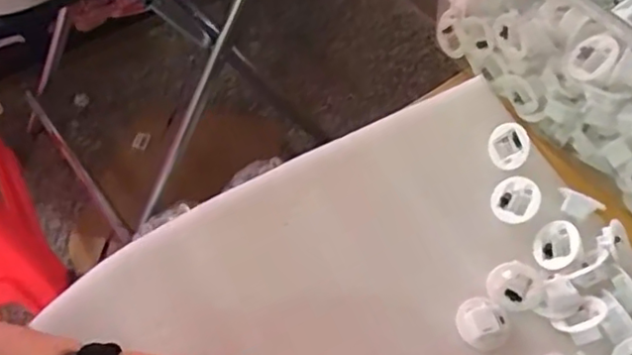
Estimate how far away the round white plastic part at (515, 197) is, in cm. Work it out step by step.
Edges: (489, 200), (541, 200)
Real size ≈ 3.5 cm
Size in the image = 541 - 489 = 52 px
Focal length ≈ 600 px
Distance from the camera = focal length · real size / size in the image = 600 · 3.5 / 52 = 40.4 cm
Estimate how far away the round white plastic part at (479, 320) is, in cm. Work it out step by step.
Edges: (455, 323), (509, 323)
Real size ≈ 3.3 cm
Size in the image = 509 - 455 = 54 px
Distance from the camera = focal length · real size / size in the image = 600 · 3.3 / 54 = 36.7 cm
